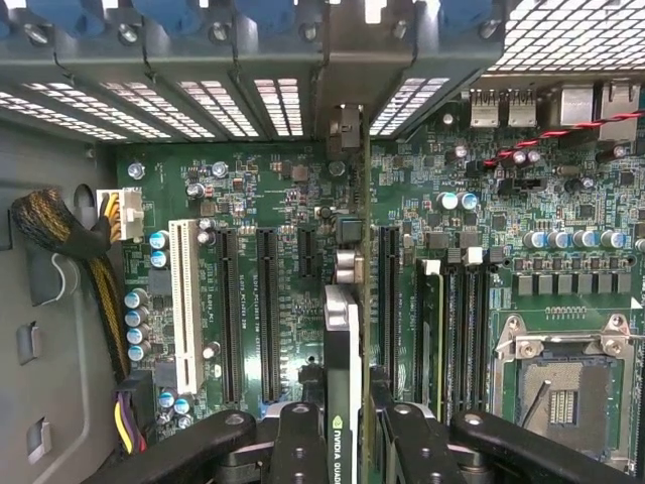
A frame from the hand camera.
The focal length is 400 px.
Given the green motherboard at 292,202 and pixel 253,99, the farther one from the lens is the green motherboard at 292,202.
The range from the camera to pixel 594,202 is 21cm.
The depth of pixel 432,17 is 9cm.
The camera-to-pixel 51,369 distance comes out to 16cm.
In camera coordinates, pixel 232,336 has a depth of 21cm.
